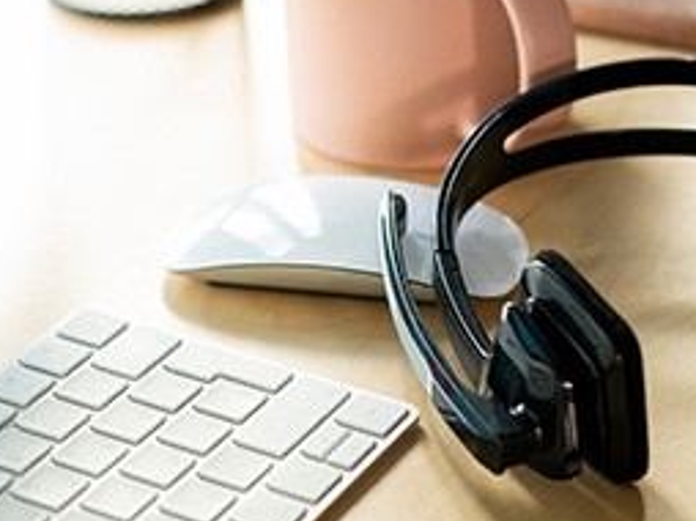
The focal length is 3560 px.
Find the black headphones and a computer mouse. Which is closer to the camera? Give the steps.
Black headphones: pixel (595, 349), depth ≈ 92.0 cm
Computer mouse: pixel (338, 239), depth ≈ 103.1 cm
Depths: 92.0 < 103.1
Answer: black headphones
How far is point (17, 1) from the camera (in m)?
1.243
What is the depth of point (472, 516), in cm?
93.7
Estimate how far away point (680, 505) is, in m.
0.935
